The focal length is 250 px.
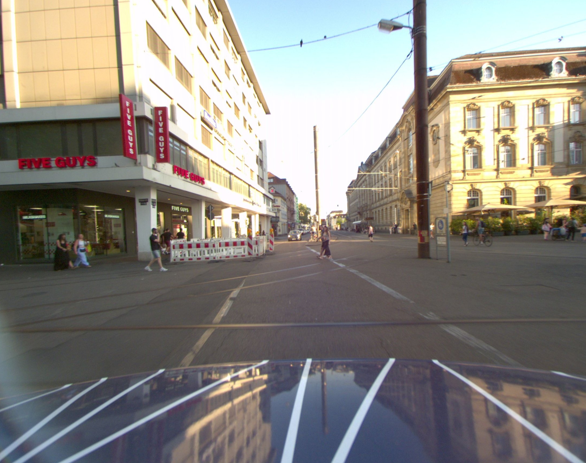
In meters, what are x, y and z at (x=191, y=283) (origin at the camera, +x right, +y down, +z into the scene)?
(-3.19, 1.67, 8.02)

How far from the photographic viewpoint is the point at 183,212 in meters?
23.7

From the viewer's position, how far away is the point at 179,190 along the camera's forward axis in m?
14.9

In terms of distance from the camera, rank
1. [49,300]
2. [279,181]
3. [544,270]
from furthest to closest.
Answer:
[279,181] > [544,270] > [49,300]

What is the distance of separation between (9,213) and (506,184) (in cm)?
4189

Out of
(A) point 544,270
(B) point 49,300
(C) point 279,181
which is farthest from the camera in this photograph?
(C) point 279,181

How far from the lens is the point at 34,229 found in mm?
21140

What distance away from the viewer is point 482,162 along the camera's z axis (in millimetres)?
27139

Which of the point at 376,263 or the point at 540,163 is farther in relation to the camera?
the point at 540,163

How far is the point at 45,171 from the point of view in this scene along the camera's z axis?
13.1m

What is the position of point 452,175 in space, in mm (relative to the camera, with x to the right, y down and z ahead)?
(18755, -6528, 27570)

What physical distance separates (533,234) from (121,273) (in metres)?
30.6

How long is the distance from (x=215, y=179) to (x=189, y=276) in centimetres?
1348

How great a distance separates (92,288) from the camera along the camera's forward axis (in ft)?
26.5

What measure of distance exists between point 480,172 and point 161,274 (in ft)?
108

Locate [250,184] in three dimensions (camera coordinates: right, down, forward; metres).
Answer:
(-5.17, -5.81, 30.91)

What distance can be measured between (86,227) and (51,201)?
629 inches

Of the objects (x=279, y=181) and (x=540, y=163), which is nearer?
(x=540, y=163)

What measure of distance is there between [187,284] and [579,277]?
1157 cm

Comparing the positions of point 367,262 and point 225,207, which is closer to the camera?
point 367,262

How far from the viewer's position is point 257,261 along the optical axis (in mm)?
12977

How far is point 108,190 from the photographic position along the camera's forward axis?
14081 mm

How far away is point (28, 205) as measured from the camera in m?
14.0
